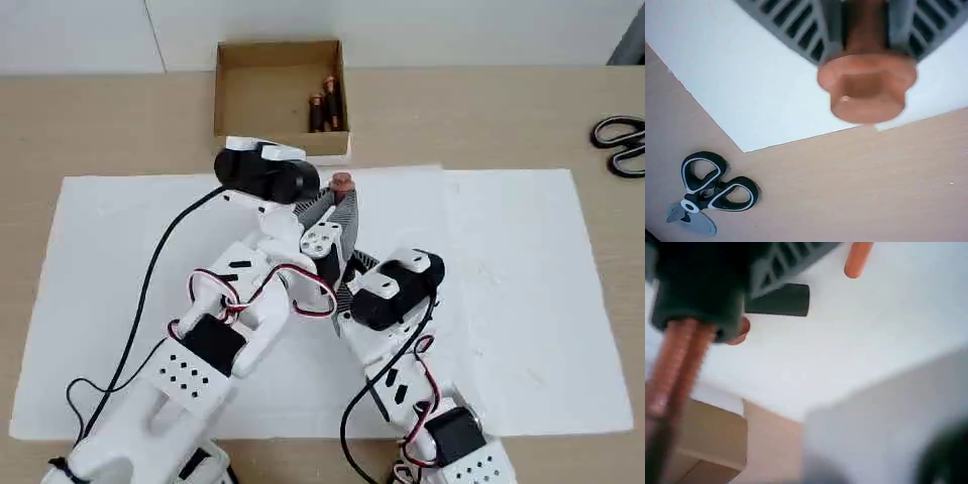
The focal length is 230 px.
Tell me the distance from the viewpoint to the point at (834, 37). Measured from the camera, the point at (834, 37) is 63 millimeters away.
